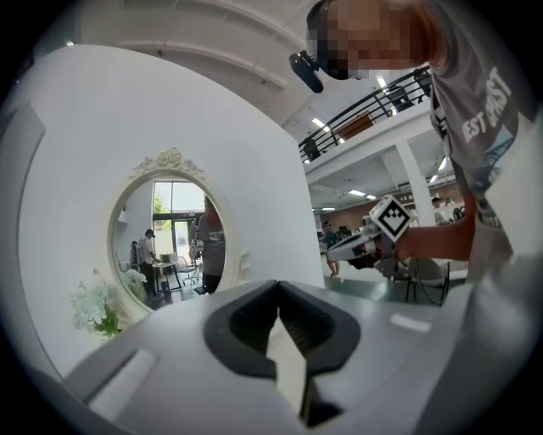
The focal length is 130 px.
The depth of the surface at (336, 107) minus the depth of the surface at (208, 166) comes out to three hundred sixty-two centimetres.
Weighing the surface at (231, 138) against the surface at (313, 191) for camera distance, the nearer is the surface at (231, 138).
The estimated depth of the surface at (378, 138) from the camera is one hundred eighty-two centimetres.
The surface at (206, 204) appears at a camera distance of fifty-one centimetres.
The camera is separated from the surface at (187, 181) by forty-seven centimetres.
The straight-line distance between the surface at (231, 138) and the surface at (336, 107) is six hundred twenty-seven centimetres.
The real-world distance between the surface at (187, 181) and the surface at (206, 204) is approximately thirteen centimetres.
